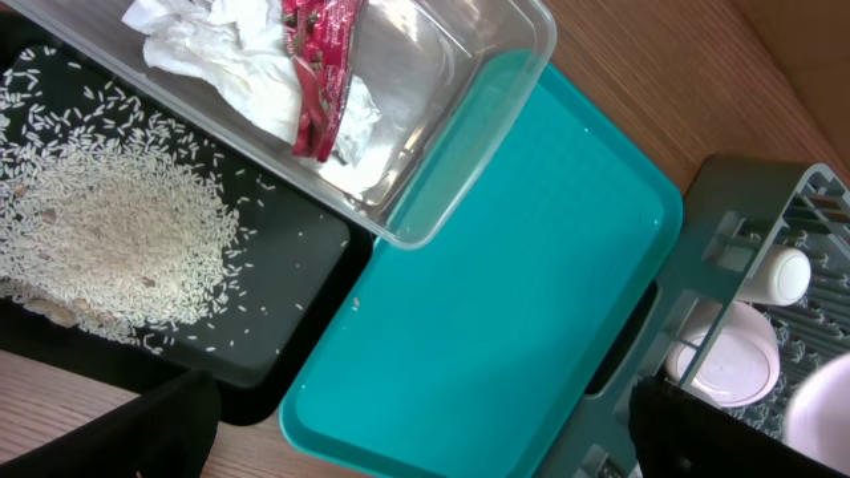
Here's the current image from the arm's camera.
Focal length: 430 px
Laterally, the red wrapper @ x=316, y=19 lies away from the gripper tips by seven centimetres to the left.
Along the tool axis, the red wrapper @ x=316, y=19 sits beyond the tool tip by twenty-five centimetres.
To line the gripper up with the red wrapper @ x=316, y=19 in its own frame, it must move eight centimetres up.
